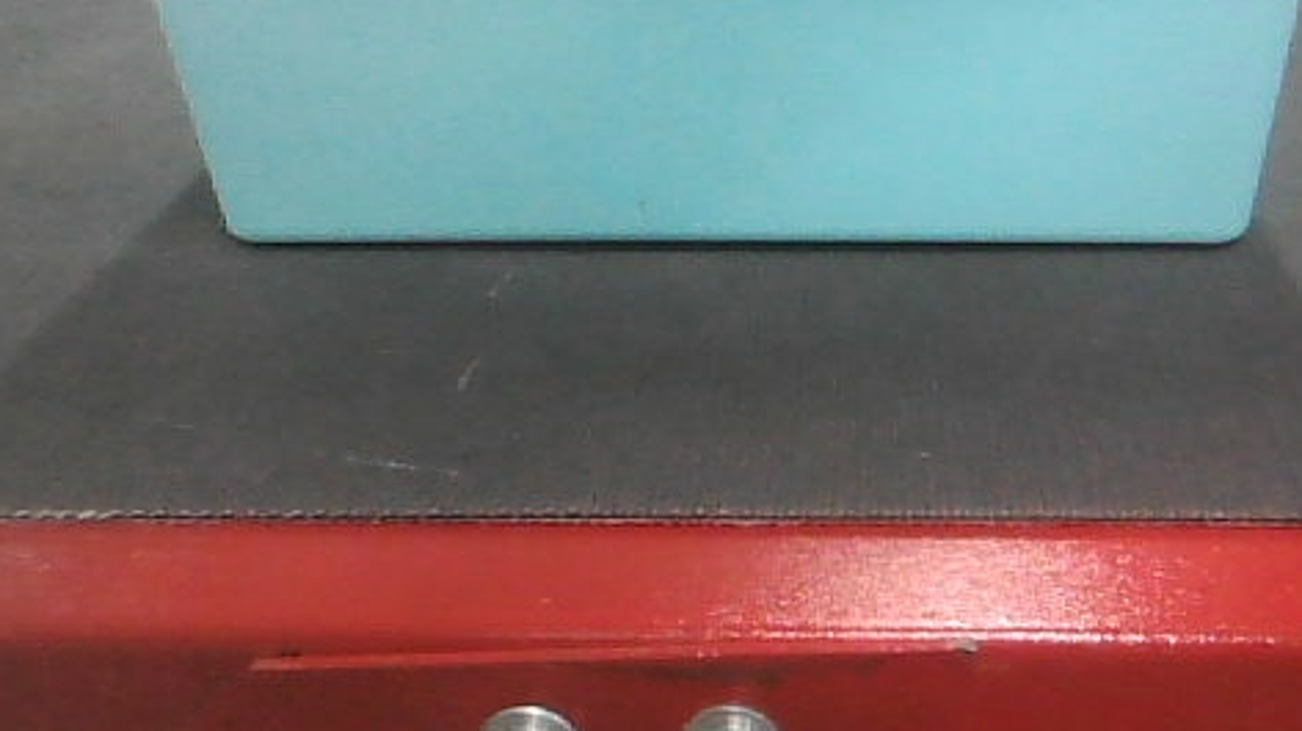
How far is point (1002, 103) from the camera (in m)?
0.372
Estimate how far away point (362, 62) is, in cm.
37.2
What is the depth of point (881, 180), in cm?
38.5
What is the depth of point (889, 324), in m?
0.360
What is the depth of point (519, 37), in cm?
36.8
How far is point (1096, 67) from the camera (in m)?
0.366
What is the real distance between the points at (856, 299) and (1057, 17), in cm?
9.4
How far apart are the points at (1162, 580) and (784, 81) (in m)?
0.167
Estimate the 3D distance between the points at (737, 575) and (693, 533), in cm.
1.5
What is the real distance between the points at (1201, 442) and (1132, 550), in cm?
3.9
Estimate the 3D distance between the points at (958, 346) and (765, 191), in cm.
7.5
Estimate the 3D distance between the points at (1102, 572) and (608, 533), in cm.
10.2
